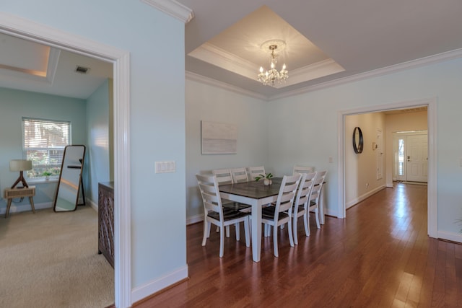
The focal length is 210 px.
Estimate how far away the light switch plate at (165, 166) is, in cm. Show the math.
Edges: (154, 167), (175, 166)
True span ≈ 19.3 cm
Span in pixels = √((175 − 154)² + (167 − 166)²) = 21 px
Distance = focal length × true span / span in pixels = 210 × 19.3 / 21 = 193.0 cm
